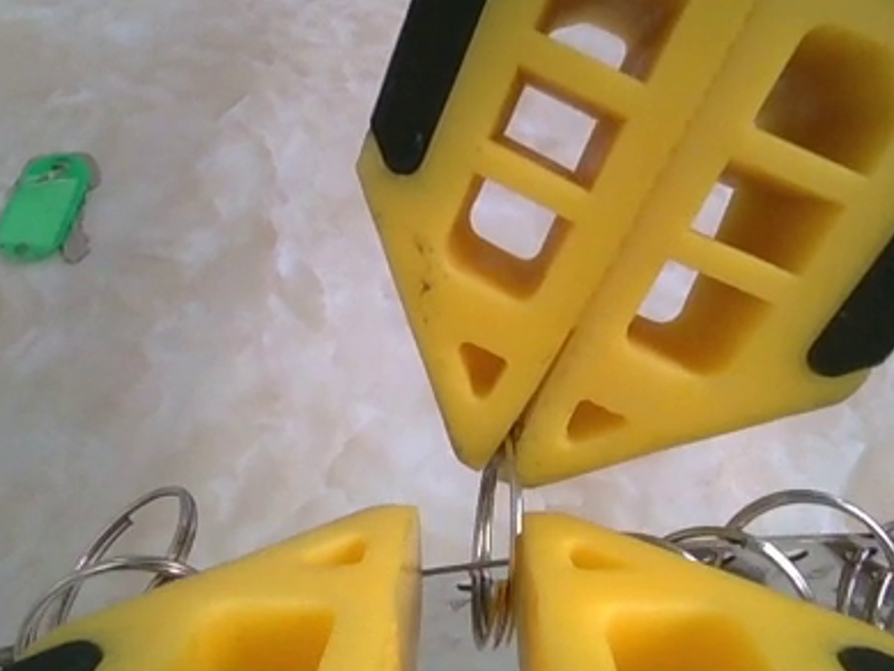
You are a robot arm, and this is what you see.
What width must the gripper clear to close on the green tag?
Approx. 0.025 m
